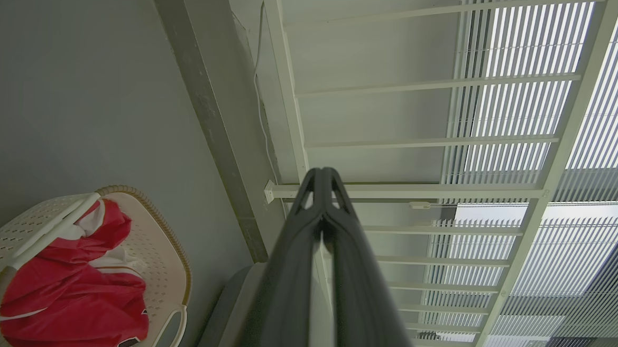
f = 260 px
Query: Checking: how far is the laundry basket at (156, 244) from my camera right now? Roughly is fine. Don't use digits.
Result: forty-seven centimetres
Query: Okay, pixel (431, 181) versus pixel (65, 133): which one's closer to the camera?
Result: pixel (65, 133)
Query: Is the distance from the camera to pixel (485, 190) greater than the distance to pixel (460, 277)? (Y/N)
Result: N
Query: Depth estimate for pixel (113, 320), please. Roughly is fine. Don't use digits.
Result: forty centimetres
